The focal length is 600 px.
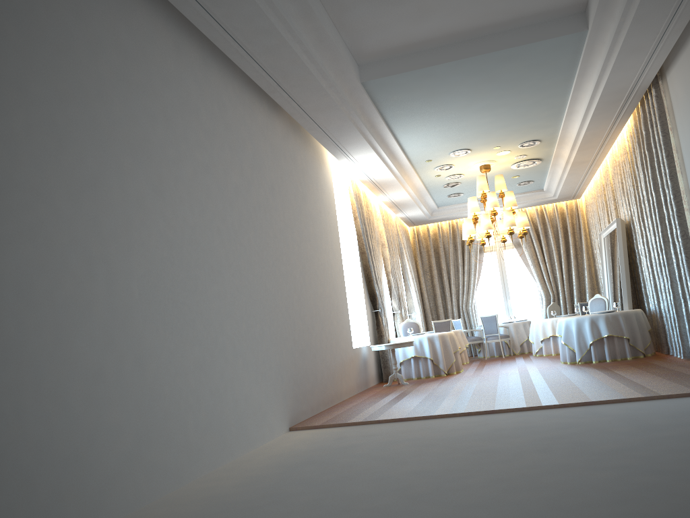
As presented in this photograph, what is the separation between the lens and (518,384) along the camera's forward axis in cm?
866

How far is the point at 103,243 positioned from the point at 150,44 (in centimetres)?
207

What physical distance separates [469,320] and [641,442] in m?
13.2

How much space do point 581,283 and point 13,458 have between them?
16.2 meters

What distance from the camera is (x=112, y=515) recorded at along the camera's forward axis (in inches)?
152

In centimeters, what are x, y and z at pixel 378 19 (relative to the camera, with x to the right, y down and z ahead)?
(39, -279, 697)

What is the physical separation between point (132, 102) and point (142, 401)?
7.79 ft

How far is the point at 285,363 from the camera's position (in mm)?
7214

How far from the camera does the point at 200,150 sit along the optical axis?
19.3ft

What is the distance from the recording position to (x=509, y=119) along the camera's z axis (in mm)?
10264

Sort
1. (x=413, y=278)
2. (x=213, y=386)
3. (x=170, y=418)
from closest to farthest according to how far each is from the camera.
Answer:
(x=170, y=418), (x=213, y=386), (x=413, y=278)

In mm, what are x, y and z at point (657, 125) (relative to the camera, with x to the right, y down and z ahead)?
(4750, -2024, 9089)

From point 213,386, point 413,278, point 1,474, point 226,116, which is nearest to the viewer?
point 1,474

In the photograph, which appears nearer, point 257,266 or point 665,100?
point 257,266

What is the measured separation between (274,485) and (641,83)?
7.69m

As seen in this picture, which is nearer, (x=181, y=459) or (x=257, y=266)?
(x=181, y=459)

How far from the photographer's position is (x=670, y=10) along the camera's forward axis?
6556 millimetres

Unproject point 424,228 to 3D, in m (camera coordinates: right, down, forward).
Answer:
(2.42, -0.92, 18.27)

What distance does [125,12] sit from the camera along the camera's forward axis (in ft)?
16.2

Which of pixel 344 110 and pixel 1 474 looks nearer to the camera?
pixel 1 474

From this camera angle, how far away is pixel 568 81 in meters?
8.90

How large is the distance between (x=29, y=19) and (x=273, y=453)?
4076 mm

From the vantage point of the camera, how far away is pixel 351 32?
7169 millimetres
